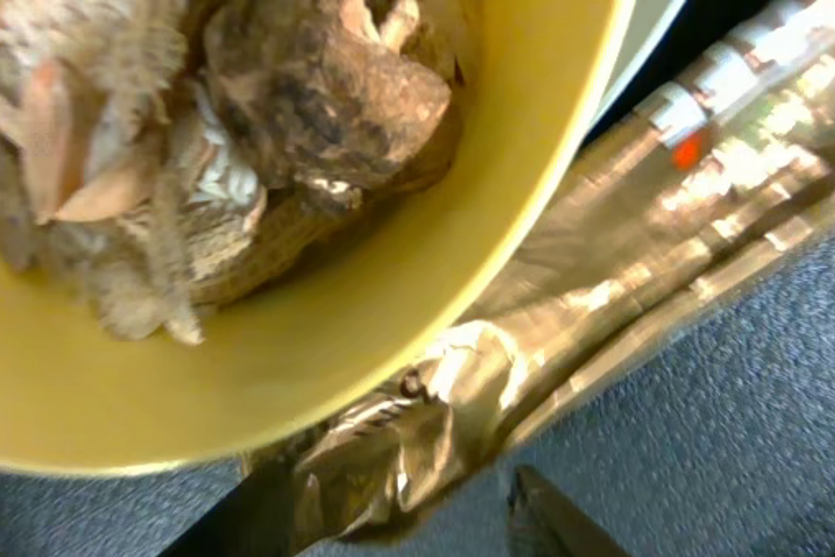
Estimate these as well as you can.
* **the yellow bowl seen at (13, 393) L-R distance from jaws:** 5 cm to the left
